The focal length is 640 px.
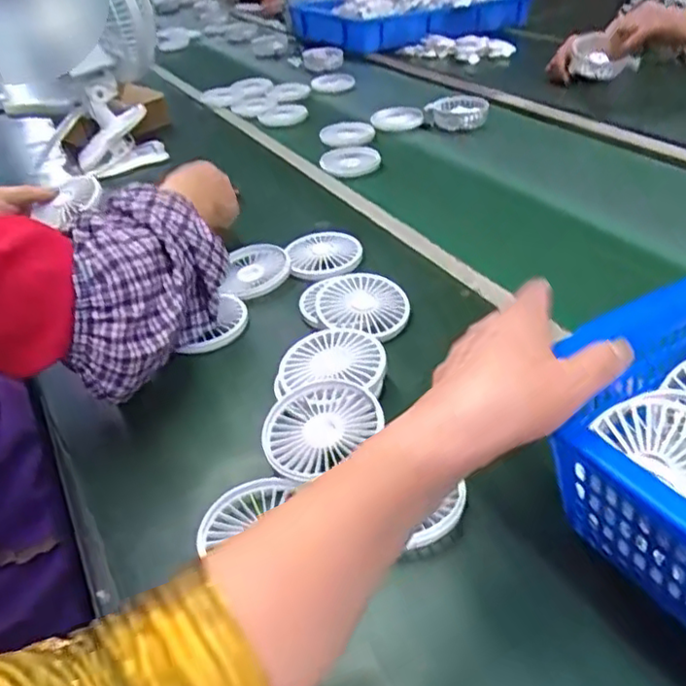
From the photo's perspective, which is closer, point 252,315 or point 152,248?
point 152,248

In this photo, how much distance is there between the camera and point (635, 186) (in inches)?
43.17

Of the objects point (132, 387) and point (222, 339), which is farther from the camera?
point (222, 339)

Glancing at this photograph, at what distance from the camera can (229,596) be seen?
0.28 m

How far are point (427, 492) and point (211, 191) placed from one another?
19.93 inches

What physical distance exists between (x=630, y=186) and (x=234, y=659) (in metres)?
1.06

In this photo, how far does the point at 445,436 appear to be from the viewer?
0.928 ft

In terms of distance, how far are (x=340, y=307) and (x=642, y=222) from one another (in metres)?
0.74

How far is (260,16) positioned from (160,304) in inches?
85.09

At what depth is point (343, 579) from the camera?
29.1cm

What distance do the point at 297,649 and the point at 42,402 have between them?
0.36 meters

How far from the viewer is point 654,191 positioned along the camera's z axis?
1099mm

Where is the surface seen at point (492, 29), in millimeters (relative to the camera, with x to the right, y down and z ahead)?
(391, -822, 1684)

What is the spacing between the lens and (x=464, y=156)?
1.03m

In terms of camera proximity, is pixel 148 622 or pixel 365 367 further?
pixel 365 367

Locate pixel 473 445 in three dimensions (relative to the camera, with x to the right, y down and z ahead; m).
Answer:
(0.059, 0.046, 0.288)

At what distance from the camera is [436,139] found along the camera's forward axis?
1.10 metres

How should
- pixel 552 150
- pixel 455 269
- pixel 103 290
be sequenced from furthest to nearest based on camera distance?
pixel 552 150
pixel 455 269
pixel 103 290

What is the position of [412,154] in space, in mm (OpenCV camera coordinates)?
(107, -290, 991)

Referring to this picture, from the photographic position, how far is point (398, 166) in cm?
98.0

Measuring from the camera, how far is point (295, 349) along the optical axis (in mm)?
555

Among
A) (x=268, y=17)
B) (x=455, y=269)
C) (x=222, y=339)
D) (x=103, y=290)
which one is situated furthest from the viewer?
(x=268, y=17)

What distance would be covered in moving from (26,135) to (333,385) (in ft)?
2.63
